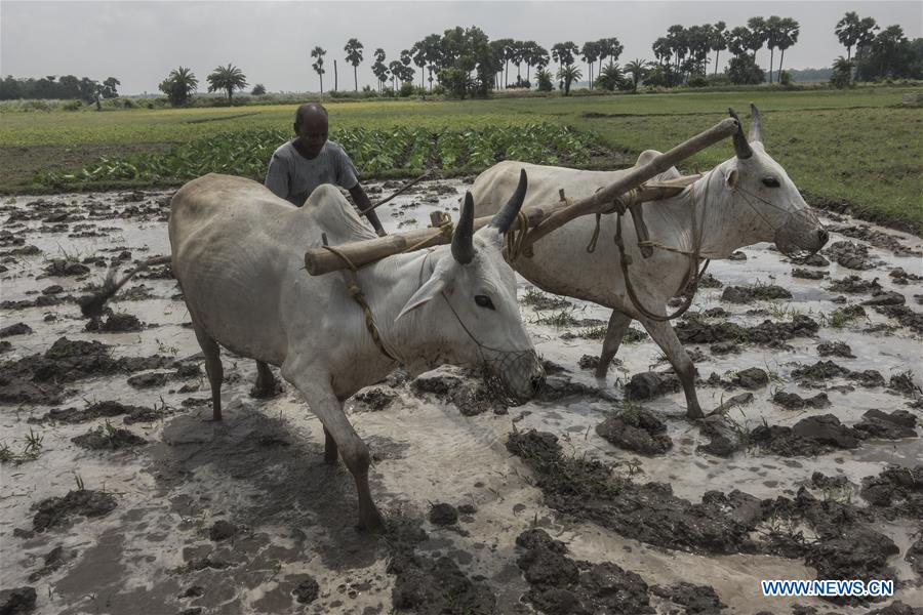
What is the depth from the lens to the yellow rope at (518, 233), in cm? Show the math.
Opposite edges: (524, 212), (510, 261)
True size parallel to the image plane ~ 35.2 cm
Apparent size = sqrt((524 - 510)**2 + (261 - 212)**2) = 51 px
Focal length ~ 640 px
Distance from the camera = focal length * true size / apparent size = 640 * 35.2 / 51 = 441.7 cm
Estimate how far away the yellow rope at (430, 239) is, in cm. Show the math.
Opposite edges: (403, 250), (450, 239)
True size parallel to the image plane ~ 29.7 cm
Apparent size = sqrt((450 - 403)**2 + (250 - 239)**2) = 48 px
Distance from the camera = focal length * true size / apparent size = 640 * 29.7 / 48 = 396.0 cm
